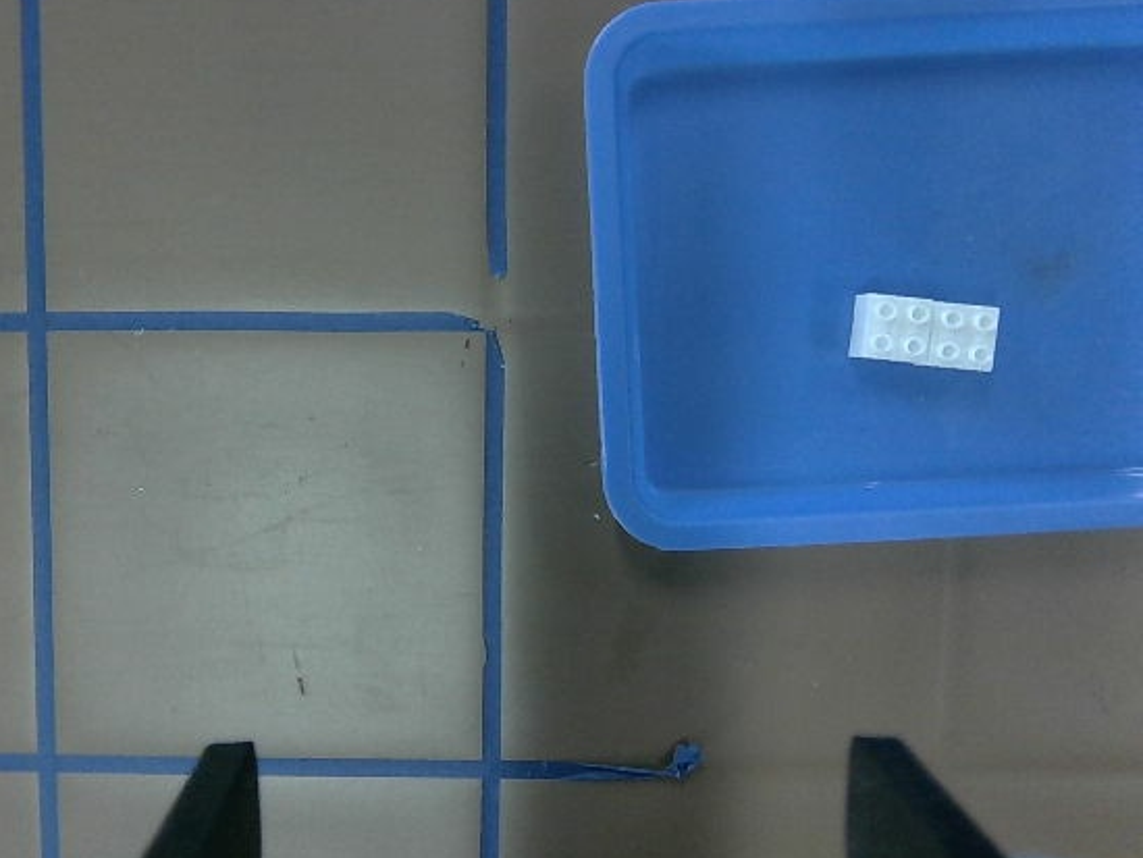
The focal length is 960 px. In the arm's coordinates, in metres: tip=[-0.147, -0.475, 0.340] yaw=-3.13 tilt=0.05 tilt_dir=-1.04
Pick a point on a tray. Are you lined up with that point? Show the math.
Tray: at (803, 152)
Spot straight below the gripper: (522, 469)
Offset right in the image ≈ 0.144 m
Offset up in the image ≈ 0.162 m
Image right, in the arm's axes = (cos(yaw), sin(yaw)) = (cos(-3.13), sin(-3.13)) = (-1.000, -0.012)
Image up, in the arm's axes = (-sin(yaw), cos(yaw)) = (0.012, -1.000)
Move = offset right × image right + offset up × image up = 0.144 × (-1.000, -0.012) + 0.162 × (0.012, -1.000) = (-0.142, -0.164) m
Target = tip + move = (-0.147, -0.475) + (-0.142, -0.164) = (-0.289, -0.639) m
Length of the move = √((-0.142)² + (-0.164)²) = 0.217 m
Lined up (within 0.02 m)? 0.217 ≥ 0.02, so no
